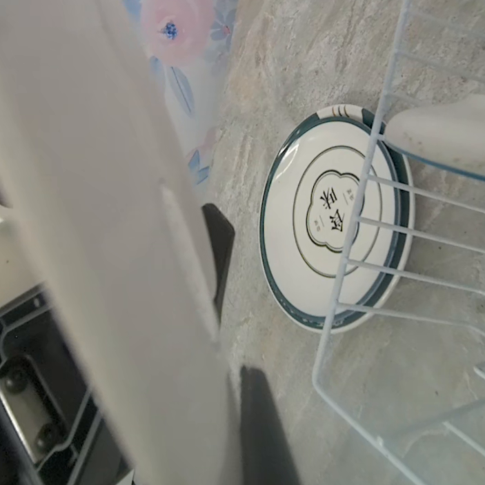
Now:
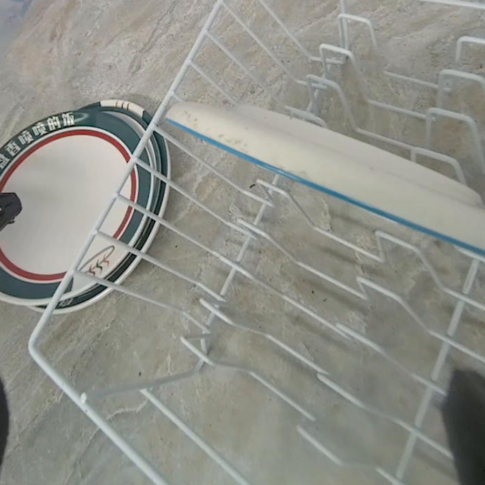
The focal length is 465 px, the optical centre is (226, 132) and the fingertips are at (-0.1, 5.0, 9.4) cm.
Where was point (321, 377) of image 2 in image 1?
out of view
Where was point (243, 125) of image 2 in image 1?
[484, 127]
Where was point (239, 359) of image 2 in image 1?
out of view
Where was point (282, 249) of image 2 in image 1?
out of view
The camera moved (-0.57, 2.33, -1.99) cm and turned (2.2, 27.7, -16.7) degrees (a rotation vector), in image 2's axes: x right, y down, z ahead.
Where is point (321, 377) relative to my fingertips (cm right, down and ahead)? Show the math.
Same point in image 1: out of view, so can't triangulate
Depth ≈ 30.4 cm
Right of the camera ≈ 6.3 cm
Down from the camera ≈ 15.0 cm
Offset = (right, down, depth) - fingertips = (6.3, 15.0, 30.4) - (-0.1, 5.0, 9.4) = (6.4, 10.0, 21.0) cm
Would closing now pinch that exact spot? no
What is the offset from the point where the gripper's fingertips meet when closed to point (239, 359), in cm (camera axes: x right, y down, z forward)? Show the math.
Same point in image 1: out of view, so can't triangulate
Depth ≈ 34.2 cm
Right of the camera ≈ 1.0 cm
Down from the camera ≈ 15.7 cm
Offset = (right, down, depth) - fingertips = (1.0, 15.7, 34.2) - (-0.1, 5.0, 9.4) = (1.1, 10.7, 24.8) cm
Would closing now pinch that exact spot? no
